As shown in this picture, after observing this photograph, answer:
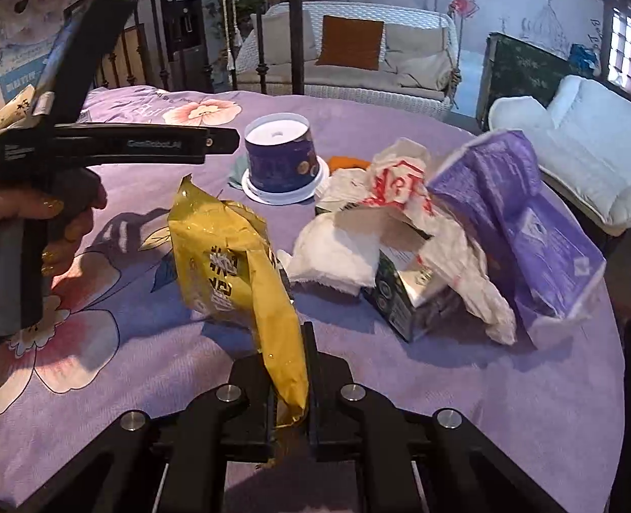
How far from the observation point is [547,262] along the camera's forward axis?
0.154 meters

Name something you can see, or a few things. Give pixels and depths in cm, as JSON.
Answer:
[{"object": "purple bedspread", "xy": [460, 385], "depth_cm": 16.0}, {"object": "purple pack", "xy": [521, 218], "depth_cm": 16.4}, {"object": "yellow snack bag", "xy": [232, 258], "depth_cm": 11.3}]

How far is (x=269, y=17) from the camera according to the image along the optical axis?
1458mm

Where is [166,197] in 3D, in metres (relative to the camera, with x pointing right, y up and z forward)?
(-0.160, 0.065, 0.307)

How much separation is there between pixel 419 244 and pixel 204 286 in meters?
0.123

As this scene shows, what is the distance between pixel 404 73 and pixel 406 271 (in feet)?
4.760

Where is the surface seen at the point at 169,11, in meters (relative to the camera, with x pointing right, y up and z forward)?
(-0.712, 1.267, 1.099)

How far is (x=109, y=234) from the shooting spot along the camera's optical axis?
259mm

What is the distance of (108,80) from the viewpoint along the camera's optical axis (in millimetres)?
1072

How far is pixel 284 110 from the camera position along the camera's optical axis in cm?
45.7

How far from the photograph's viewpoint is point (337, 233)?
19.3 cm

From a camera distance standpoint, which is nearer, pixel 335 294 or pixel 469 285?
pixel 469 285

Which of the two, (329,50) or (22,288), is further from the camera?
(329,50)

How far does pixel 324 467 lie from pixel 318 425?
0.088 m

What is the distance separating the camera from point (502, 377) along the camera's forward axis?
16.1 centimetres

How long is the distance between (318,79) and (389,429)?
1.543 meters

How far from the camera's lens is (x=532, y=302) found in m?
0.154

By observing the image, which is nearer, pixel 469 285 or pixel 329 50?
pixel 469 285
